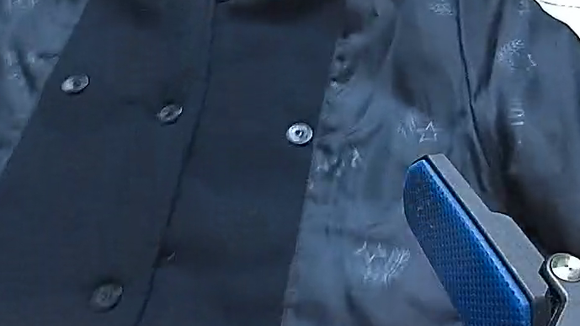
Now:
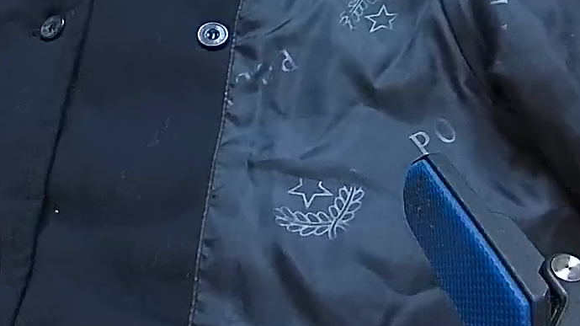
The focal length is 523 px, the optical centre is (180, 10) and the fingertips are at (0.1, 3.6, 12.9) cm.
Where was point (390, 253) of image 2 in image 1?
[426, 297]
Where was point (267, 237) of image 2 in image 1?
[339, 282]
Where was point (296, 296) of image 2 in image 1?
[359, 324]
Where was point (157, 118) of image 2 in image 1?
[256, 192]
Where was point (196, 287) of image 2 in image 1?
[283, 316]
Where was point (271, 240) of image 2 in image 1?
[342, 285]
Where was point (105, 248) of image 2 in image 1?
[211, 286]
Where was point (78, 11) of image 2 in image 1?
[192, 103]
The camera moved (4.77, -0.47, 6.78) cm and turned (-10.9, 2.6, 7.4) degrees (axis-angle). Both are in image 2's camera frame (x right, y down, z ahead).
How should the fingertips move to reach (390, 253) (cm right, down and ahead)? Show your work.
In image 1: (426, 297)
Lens distortion: too large to triangulate
Depth by eye ≈ 15.5 cm
Right of the camera ≈ 7.2 cm
Down from the camera ≈ 8.3 cm
From the fingertips = (right, down, depth) - fingertips = (7.2, 8.3, 15.5) - (0.1, 3.6, 12.9) = (7.1, 4.7, 2.6) cm
Between the fingers? no
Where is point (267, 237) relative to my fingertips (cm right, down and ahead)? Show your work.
In image 1: (339, 282)
Lens distortion: too large to triangulate
Depth by eye ≈ 17.2 cm
Right of the camera ≈ 3.1 cm
Down from the camera ≈ 8.1 cm
From the fingertips = (right, down, depth) - fingertips = (3.1, 8.1, 17.2) - (0.1, 3.6, 12.9) = (3.0, 4.5, 4.3) cm
Between the fingers? no
